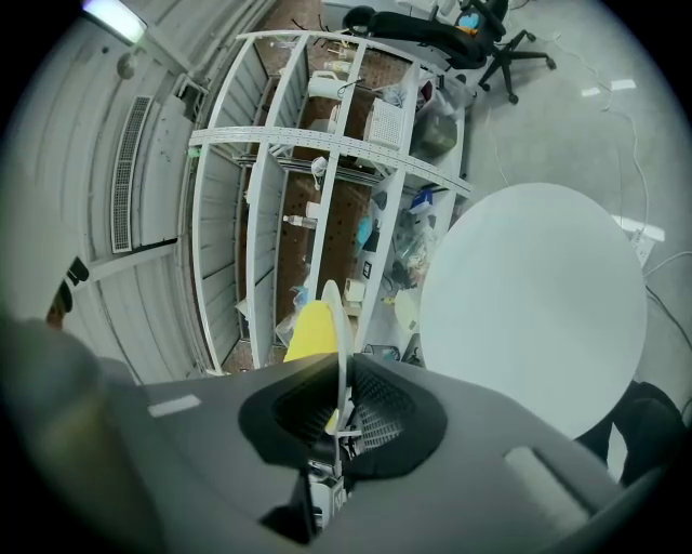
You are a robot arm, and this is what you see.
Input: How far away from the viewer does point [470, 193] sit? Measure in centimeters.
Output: 95.2 centimeters
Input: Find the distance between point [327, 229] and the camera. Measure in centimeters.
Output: 153.3 centimeters
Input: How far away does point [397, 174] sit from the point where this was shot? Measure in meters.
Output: 0.884 meters
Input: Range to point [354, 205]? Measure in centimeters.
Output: 149.1 centimeters
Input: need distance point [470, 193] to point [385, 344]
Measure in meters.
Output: 1.541 meters
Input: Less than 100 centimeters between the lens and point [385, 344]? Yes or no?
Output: no
